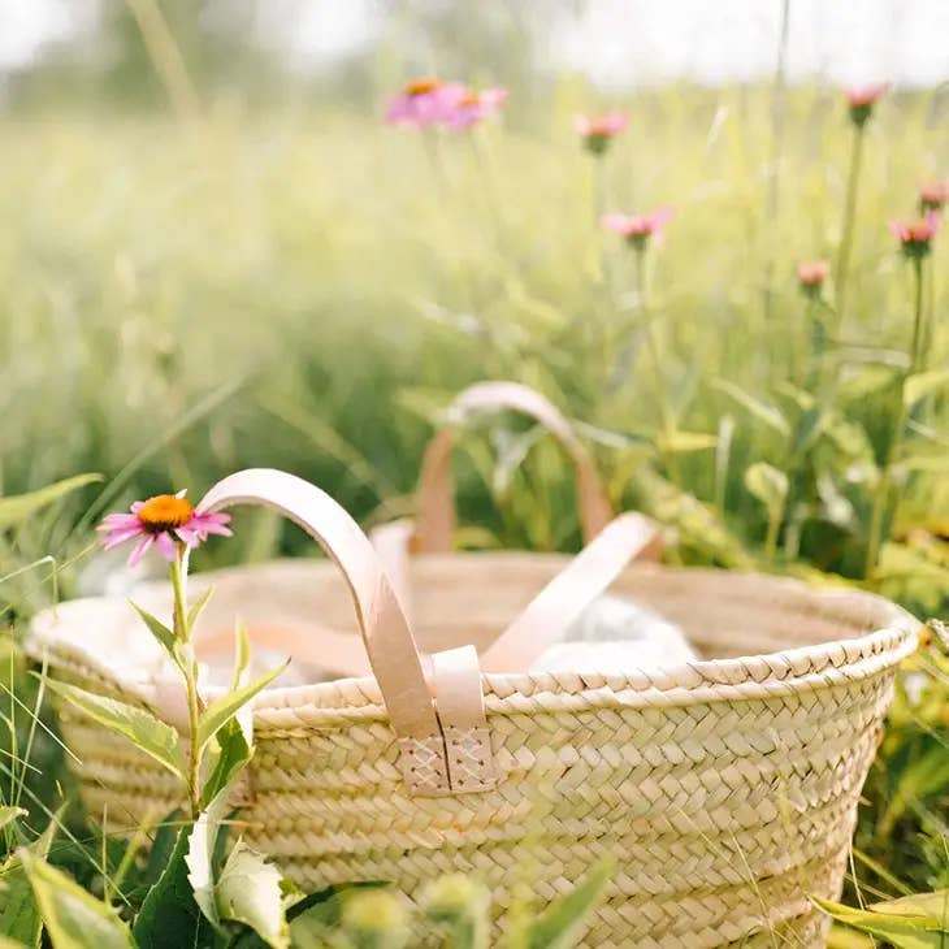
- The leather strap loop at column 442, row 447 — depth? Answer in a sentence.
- The distance between the camera and the leather strap loop at column 442, row 447 comes out to 129.4 centimetres.
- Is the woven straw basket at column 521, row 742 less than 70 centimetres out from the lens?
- Nope
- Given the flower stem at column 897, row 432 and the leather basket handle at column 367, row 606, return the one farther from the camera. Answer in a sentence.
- Given the flower stem at column 897, row 432 and the leather basket handle at column 367, row 606, the farther one from the lens is the flower stem.
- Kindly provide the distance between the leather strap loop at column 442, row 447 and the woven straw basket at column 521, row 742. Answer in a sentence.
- Taking depth into account, the leather strap loop at column 442, row 447 and the woven straw basket at column 521, row 742 are 38.6 centimetres apart.
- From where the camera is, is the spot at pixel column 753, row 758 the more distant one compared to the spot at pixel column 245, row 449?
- Nope
